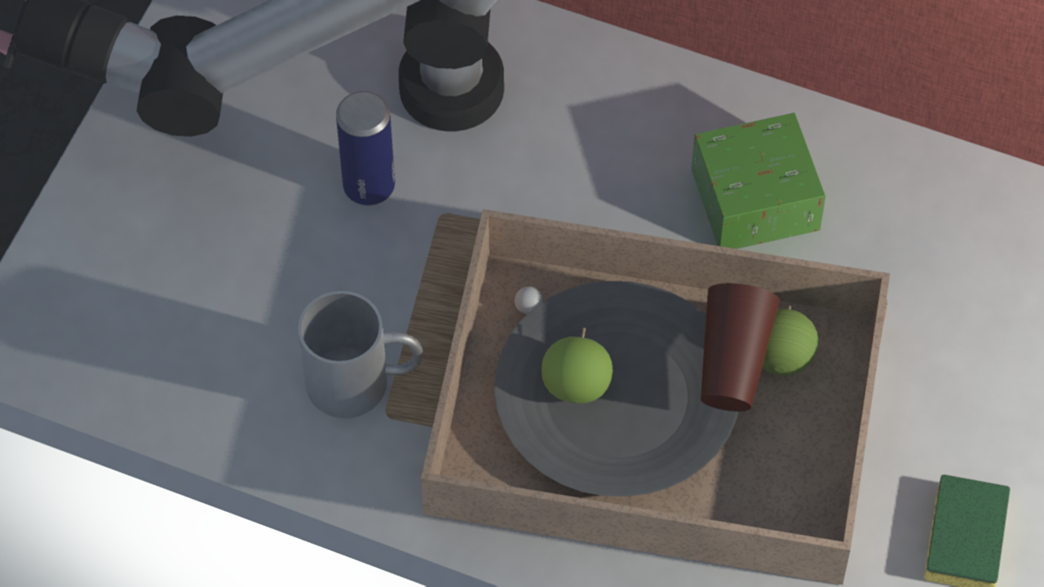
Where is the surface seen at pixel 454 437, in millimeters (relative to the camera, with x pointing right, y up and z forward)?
(-65, -138, 2815)

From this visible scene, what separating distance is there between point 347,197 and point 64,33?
32.6 centimetres

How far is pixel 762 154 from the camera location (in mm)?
2908

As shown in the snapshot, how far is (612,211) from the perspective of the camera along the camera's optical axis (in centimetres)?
295.1

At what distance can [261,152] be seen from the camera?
298.8 centimetres

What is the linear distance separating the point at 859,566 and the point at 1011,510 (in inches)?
6.26

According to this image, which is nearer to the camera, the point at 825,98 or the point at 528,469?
the point at 528,469

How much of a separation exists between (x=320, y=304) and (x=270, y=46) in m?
0.265

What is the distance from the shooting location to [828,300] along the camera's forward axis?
2874 millimetres

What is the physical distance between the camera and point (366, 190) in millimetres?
2926

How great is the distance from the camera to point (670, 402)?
2826 millimetres

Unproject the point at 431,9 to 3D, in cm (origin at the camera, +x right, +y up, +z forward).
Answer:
(-8.9, 27.7, 285.7)

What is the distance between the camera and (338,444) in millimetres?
2817

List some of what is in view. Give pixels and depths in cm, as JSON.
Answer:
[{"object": "plate", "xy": [639, 401], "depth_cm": 282.7}, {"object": "can", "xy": [365, 147], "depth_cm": 286.0}]

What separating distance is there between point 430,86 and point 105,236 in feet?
1.184

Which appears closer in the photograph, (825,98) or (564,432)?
(564,432)

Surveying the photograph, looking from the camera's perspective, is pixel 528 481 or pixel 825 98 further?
pixel 825 98

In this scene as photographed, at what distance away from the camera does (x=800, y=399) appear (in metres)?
2.836
